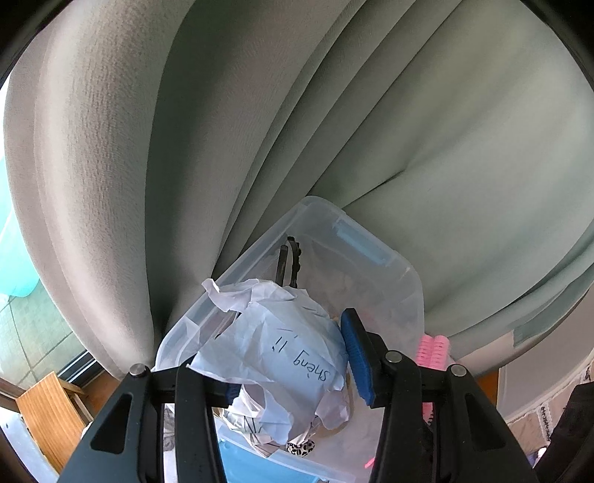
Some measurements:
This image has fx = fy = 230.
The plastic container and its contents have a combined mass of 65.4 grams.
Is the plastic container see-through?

Yes, the container is made of translucent plastic.

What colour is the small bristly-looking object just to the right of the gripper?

It is bright pink.

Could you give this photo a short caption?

Robot gripper over a plastic bin by a curtain

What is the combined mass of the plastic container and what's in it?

Their combined mass is 65.4 grams.

Compared with the point at (403, 198), is the point at (330, 369) closer to the camera? Answer yes or no.

yes

